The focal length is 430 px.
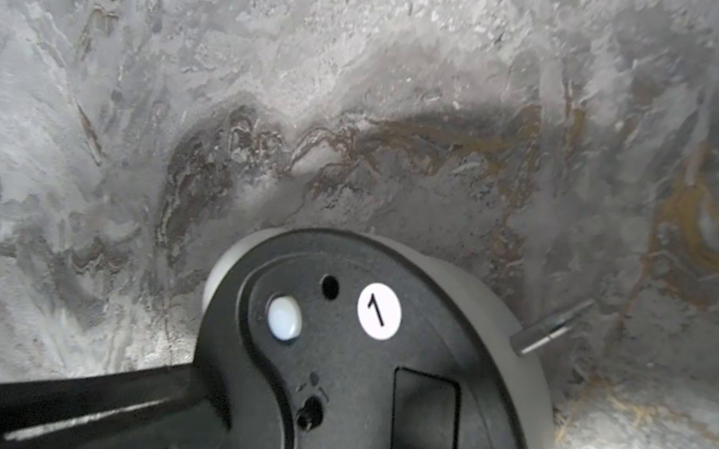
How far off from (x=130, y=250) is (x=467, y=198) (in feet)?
0.709

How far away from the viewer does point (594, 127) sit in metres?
0.117

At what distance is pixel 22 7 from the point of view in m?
0.358

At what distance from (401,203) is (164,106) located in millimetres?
156

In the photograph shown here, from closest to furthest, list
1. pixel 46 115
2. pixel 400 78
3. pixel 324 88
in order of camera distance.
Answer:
pixel 400 78 → pixel 324 88 → pixel 46 115

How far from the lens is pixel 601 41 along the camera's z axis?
0.117 m

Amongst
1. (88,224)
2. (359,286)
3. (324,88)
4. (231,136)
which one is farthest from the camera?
(88,224)

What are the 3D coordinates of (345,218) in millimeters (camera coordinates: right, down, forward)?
(-5, -1, 170)

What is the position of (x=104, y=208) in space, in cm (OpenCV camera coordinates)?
(-15.8, -0.7, 28.7)

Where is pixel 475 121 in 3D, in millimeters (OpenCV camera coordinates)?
(38, -30, 139)

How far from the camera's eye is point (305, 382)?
116mm

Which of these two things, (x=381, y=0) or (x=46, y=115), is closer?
(x=381, y=0)

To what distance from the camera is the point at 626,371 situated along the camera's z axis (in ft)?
0.357

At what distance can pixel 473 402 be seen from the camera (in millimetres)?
86

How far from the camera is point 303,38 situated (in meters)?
0.185

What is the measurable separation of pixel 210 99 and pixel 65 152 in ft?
0.534

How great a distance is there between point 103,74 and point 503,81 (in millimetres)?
253

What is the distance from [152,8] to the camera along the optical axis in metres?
0.252

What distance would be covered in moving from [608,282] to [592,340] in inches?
0.64

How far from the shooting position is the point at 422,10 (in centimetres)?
15.2

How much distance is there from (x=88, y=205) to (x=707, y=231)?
33.1 cm

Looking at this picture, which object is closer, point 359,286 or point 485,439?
point 485,439
